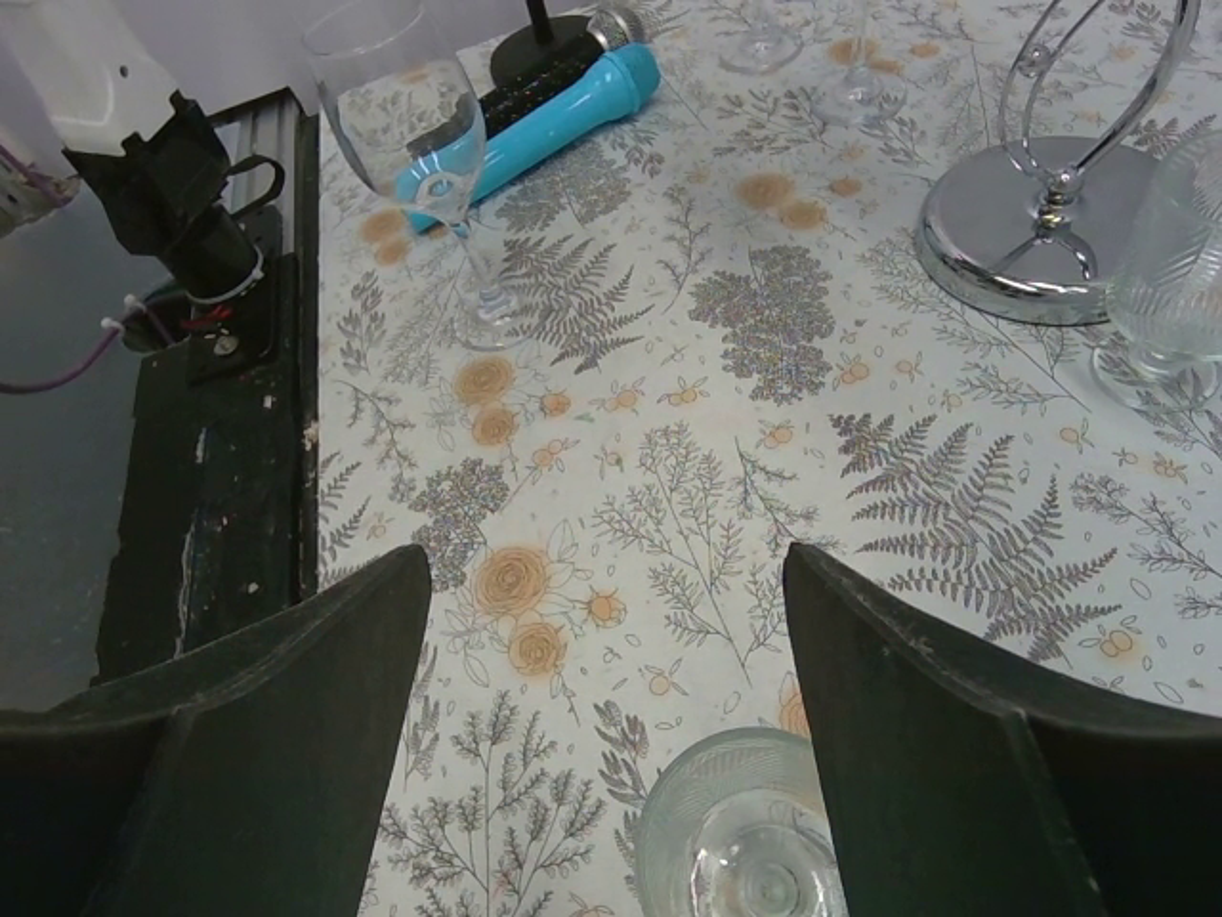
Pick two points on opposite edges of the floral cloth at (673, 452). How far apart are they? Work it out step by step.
Real span ≈ 43.6 cm
Opposite edges: (320, 497), (1106, 399)
Apparent span = √((1106 − 320)² + (497 − 399)²) = 792 px
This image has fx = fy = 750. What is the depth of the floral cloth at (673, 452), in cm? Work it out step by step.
Depth = focal length × real span ÷ apparent span = 750 × 43.6 ÷ 792 = 41.3 cm
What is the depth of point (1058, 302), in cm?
39.8
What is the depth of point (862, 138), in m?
0.532
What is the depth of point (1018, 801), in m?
0.065
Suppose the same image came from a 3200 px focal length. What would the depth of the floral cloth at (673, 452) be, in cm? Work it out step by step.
Depth = focal length × real span ÷ apparent span = 3200 × 43.6 ÷ 792 = 176.2 cm
